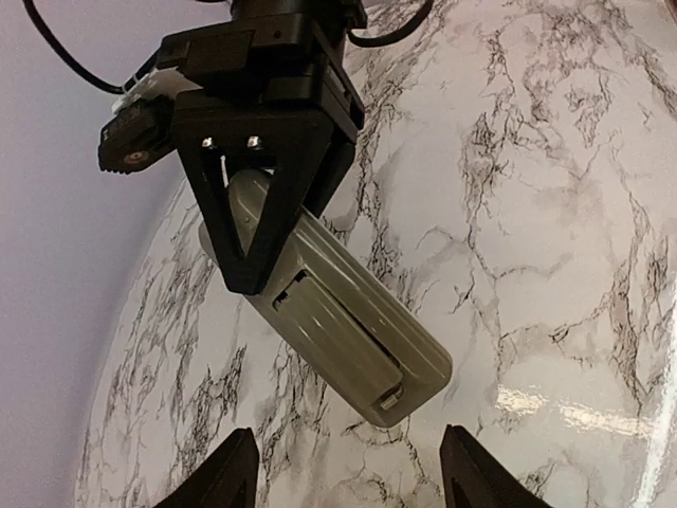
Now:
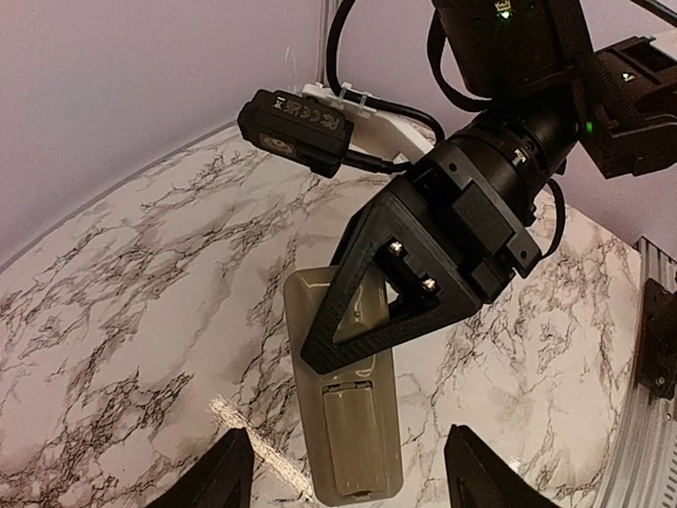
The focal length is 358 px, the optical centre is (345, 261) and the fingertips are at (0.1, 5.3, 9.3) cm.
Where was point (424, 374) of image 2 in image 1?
[449, 219]
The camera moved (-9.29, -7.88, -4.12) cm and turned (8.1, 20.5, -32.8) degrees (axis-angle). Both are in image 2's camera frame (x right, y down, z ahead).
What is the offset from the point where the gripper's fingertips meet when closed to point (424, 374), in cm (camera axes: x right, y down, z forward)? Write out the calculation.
Same point in image 1: (449, 219)
Lens distortion: small
With the camera's turn undone = (449, 219) rotated by (-8.1, -20.5, 32.8) degrees = (316, 294)
Parallax in x = 316 - 424 = -108 px
Pixels from centre = 316 - 345 = -29 px
Depth = (focal length * move right - pixels from centre * move ahead) / parallax = (358 * (-9.29) - (-29) * (-4.12)) / (-108) = (-3325.82 - 119.48) / (-108) = -3445.3 / (-108) = 31.9 cm
Right of the camera ~ 7.5 cm
Down from the camera ~ 10.6 cm
Offset = (right, down, depth) - fingertips = (7.5, 10.6, 31.9) - (0.1, 5.3, 9.3) = (7.4, 5.3, 22.6) cm
Between the fingers? no
